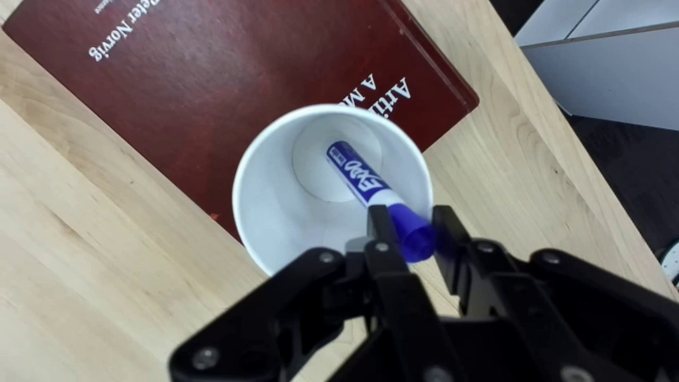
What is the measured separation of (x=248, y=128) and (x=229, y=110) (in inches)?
0.66

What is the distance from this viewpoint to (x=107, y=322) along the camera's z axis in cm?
34.1

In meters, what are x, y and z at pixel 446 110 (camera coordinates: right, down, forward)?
(0.071, -0.056, 0.264)

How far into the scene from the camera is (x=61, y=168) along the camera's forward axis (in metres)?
0.303

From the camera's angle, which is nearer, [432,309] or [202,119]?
[432,309]

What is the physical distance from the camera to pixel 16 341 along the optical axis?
13.45 inches

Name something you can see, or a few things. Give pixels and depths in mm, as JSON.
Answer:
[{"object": "slim blue marker", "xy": [364, 180], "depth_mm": 201}]

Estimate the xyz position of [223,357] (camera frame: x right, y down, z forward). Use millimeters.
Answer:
(-25, 35, 81)

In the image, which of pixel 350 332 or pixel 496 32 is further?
pixel 350 332

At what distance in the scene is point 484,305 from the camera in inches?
4.32

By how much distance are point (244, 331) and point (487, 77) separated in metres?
0.275

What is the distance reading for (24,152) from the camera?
29.8 centimetres

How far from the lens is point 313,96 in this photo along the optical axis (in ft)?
0.853

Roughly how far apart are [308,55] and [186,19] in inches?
3.12

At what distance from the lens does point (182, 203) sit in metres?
0.315

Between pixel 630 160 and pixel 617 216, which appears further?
pixel 630 160

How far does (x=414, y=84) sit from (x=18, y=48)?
0.923 ft

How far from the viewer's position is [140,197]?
312mm
